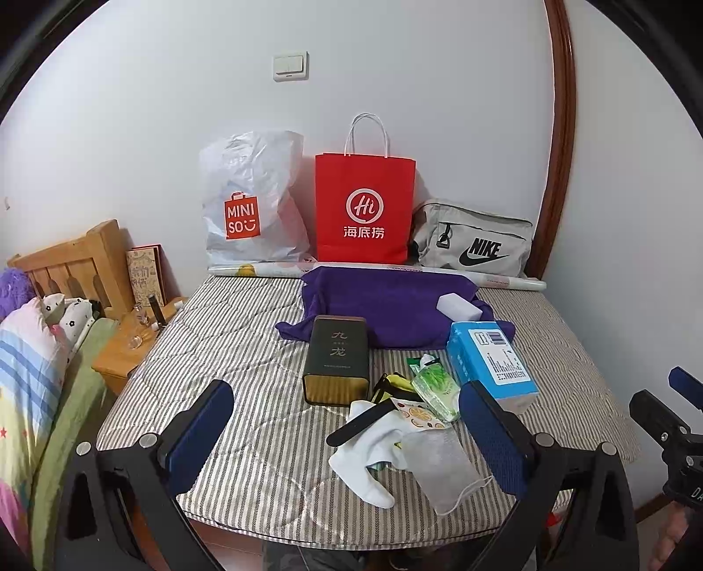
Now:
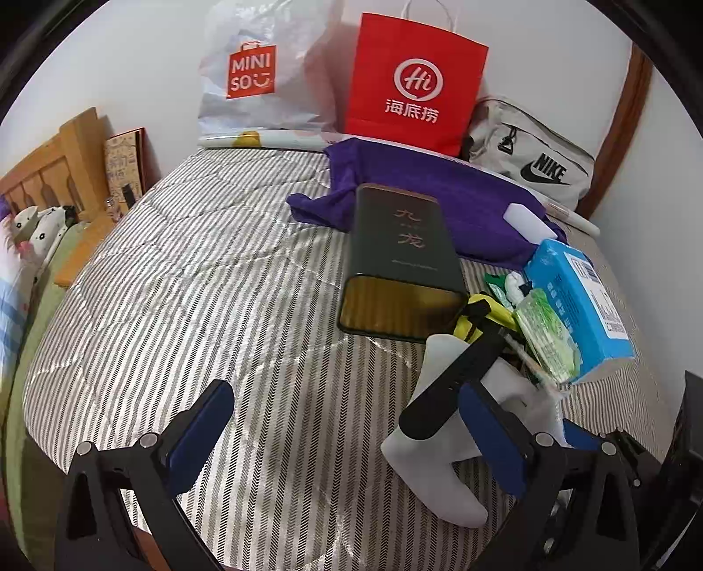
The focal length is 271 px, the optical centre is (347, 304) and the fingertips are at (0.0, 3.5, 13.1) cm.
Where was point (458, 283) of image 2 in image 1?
[364, 372]
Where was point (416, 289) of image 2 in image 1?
[339, 379]
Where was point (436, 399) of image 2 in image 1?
[344, 432]
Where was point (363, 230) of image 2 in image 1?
[313, 348]
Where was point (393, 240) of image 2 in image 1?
[328, 353]
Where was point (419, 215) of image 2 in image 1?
[347, 334]
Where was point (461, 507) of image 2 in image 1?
[376, 494]
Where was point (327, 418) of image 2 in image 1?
[300, 447]
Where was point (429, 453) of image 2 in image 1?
[352, 461]
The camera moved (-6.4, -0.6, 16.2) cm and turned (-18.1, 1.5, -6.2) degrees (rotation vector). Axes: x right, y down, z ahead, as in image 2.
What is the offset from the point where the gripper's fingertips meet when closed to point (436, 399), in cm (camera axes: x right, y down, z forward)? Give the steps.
Match in image 1: (344, 432)
Lens distortion: too large to triangulate
Estimated depth: about 12.9 cm
Right of the camera: about 4.6 cm
Down from the camera: about 4.9 cm
From the fingertips = (right, down, depth) - fingertips = (4.6, 4.9, 12.9) - (0.0, 3.5, 13.1) = (4.6, 1.4, -0.2) cm
Between the fingers? maybe
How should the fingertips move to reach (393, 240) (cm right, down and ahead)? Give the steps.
Match in image 1: (328, 353)
Lens distortion: small
Without the rotation = (328, 353) rotated by (18.1, -1.5, 6.2) degrees = (320, 264)
Parallax in x = 320 - 393 = -73 px
Pixels from centre = 320 - 347 = -27 px
Depth = (focal length * move right - pixels from centre * move ahead) / parallax = (271 * (-6.4) - (-27) * 16.2) / (-73) = (-1734.4 - (-437.4)) / (-73) = -1297 / (-73) = 17.8 cm
Right of the camera = (x - centre x) * depth / focal length = (393 - 347) * 17.8 / 271 = 3.0 cm
Down from the camera = (y - centre y) * depth / focal length = (240 - 304) * 17.8 / 271 = -4.2 cm
From the fingertips = (right, down, depth) - fingertips = (3.0, -4.2, 17.8) - (0.0, 3.5, 13.1) = (3.0, -7.7, 4.7) cm
Between the fingers? no
